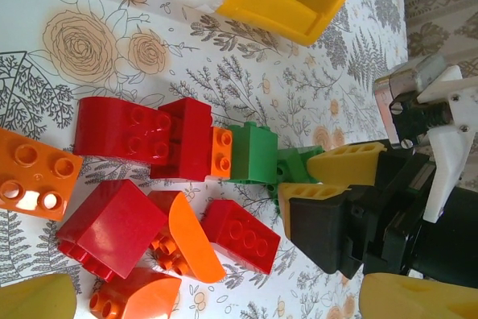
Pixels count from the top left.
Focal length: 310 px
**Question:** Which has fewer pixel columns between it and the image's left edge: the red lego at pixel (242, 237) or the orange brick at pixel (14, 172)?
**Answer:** the orange brick

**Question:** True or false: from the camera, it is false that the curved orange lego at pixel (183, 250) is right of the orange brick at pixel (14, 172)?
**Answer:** false

